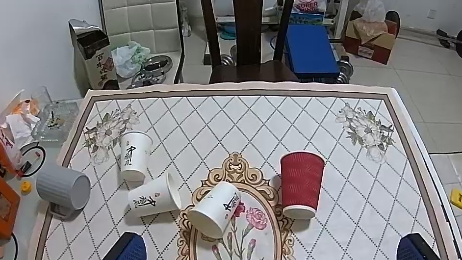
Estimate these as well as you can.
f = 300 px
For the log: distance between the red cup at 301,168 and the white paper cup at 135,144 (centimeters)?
about 33.3 centimeters
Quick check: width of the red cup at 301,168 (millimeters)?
about 72 millimeters
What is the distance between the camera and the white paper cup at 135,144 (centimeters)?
about 56.9 centimeters
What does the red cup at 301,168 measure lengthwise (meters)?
about 0.124 meters
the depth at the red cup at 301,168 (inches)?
about 21.3 inches
